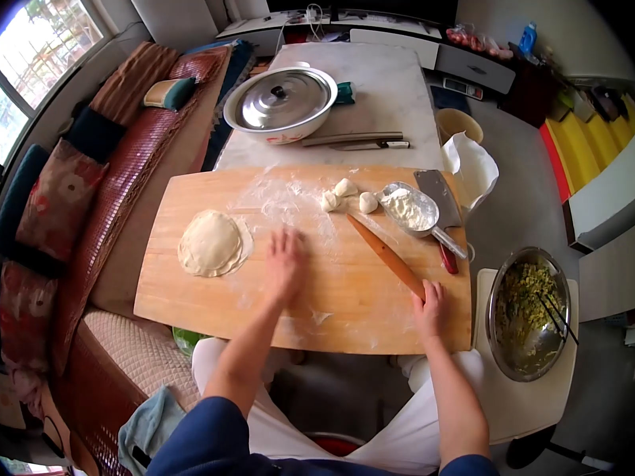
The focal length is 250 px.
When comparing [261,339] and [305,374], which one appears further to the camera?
[305,374]

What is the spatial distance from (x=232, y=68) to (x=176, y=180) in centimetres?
91.2

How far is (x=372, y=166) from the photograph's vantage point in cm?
67.6

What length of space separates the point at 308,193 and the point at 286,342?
0.38 m

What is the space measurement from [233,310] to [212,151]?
1028 mm

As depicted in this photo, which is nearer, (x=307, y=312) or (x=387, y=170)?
(x=307, y=312)

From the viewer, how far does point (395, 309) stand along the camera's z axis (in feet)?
1.71

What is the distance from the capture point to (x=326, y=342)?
50.1 cm

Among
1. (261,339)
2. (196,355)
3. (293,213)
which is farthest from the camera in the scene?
(293,213)

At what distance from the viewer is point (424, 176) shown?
2.084ft

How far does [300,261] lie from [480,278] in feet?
1.57

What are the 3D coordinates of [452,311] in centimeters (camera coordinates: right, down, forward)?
(31.1, 16.3, 47.8)

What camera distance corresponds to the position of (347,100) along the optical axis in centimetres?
78.9

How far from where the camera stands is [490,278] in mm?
526

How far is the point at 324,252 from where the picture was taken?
586 mm

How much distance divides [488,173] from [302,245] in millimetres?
691

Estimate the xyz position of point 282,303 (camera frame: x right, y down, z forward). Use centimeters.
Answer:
(-7.1, 13.4, 48.4)

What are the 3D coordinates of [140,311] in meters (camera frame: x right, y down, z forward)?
(-0.526, 0.213, 0.561)

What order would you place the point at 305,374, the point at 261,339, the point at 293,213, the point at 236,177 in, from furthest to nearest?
the point at 305,374 > the point at 236,177 > the point at 293,213 > the point at 261,339

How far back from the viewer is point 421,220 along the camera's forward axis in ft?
1.90

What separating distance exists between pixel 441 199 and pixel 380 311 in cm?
33.4

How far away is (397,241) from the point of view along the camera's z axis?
0.58 m
